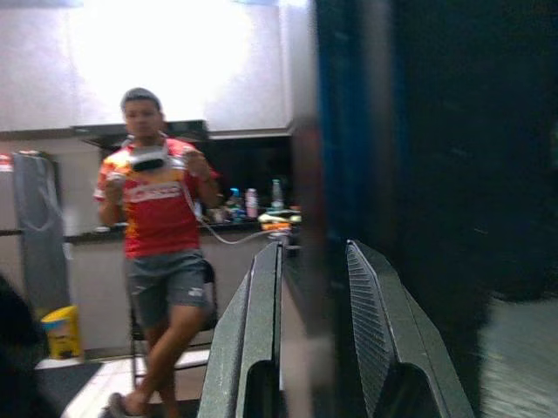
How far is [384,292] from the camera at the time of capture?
0.079 meters

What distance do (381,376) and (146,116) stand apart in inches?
53.61

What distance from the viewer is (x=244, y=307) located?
0.256 feet

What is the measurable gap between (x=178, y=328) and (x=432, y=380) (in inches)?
49.91

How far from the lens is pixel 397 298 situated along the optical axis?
7.8cm

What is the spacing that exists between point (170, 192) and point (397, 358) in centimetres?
134.2

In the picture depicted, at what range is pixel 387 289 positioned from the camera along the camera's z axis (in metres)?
0.080

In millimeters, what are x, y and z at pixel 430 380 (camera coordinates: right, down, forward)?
(27, 32, 64)

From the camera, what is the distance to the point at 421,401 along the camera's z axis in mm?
65

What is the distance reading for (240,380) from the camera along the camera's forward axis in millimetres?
63

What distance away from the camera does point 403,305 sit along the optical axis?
77mm

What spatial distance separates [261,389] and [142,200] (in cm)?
134.7

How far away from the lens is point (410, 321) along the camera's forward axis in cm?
7.3

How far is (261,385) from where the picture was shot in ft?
0.211

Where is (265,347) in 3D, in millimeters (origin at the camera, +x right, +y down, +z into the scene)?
(-3, 27, 68)

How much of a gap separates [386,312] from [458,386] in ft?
0.058

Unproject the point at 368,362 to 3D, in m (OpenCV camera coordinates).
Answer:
(0.020, 0.036, 0.080)
